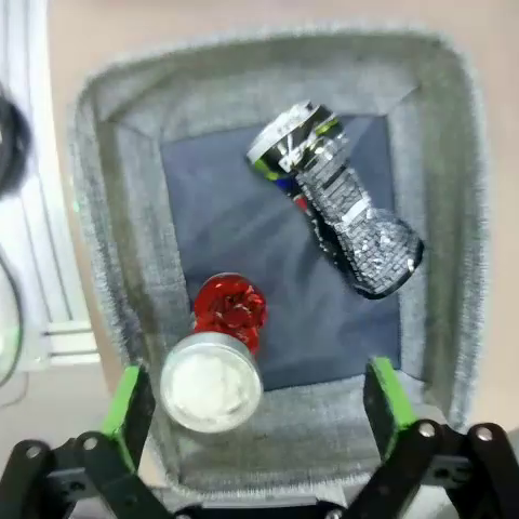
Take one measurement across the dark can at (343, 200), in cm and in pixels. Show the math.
Physical size ~ 13.5 cm
Edge pixels: (276, 119), (408, 277)
Apparent size = sqrt((408 - 276)**2 + (277 - 119)**2) = 206 px
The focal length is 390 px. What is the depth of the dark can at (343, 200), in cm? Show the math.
Distance from the camera = focal length * physical size / apparent size = 390 * 13.5 / 206 = 25.6 cm
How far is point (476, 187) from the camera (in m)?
0.195
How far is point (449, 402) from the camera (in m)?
0.251
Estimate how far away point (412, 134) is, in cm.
25.1
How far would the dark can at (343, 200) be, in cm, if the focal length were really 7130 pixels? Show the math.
Distance from the camera = focal length * physical size / apparent size = 7130 * 13.5 / 206 = 467.3 cm
